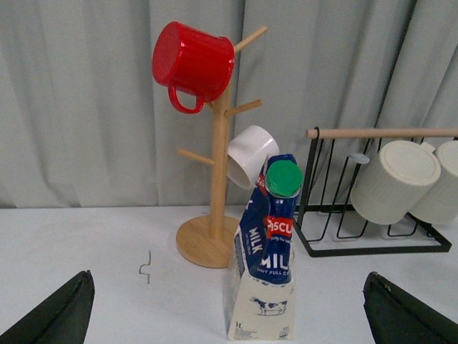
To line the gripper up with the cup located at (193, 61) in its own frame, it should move 0.3 inches to the left and 1.1 inches up.
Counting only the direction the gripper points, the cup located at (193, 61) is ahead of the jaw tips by 11.3 inches.
